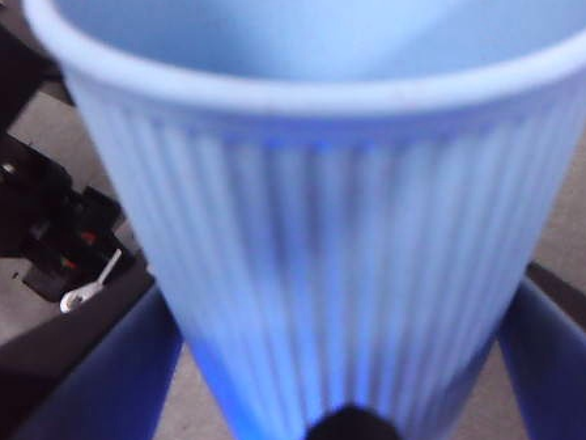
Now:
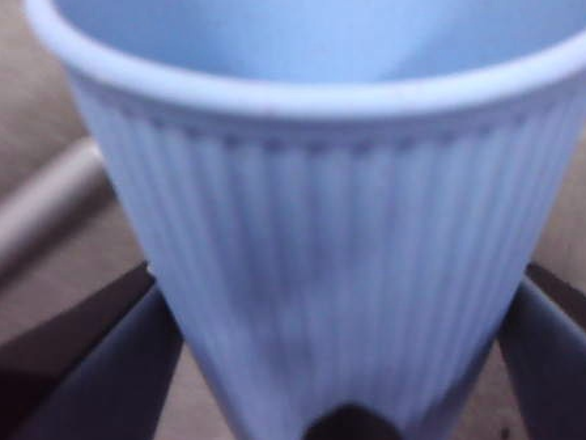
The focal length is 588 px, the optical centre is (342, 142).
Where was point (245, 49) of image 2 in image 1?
moved
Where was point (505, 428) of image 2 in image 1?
hidden
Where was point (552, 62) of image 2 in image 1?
on the gripper
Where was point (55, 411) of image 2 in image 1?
on the gripper
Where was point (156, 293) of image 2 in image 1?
on the gripper
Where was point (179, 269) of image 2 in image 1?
on the gripper
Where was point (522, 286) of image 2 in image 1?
on the gripper
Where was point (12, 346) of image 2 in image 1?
on the gripper
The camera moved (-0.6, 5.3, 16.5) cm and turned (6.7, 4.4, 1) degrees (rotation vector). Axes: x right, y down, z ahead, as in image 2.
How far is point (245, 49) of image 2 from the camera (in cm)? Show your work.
In image 1: it moved, so can't triangulate
Depth by eye ≈ 11.8 cm
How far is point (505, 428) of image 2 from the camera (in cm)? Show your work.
In image 1: hidden, so can't triangulate
Depth by eye ≈ 20.5 cm
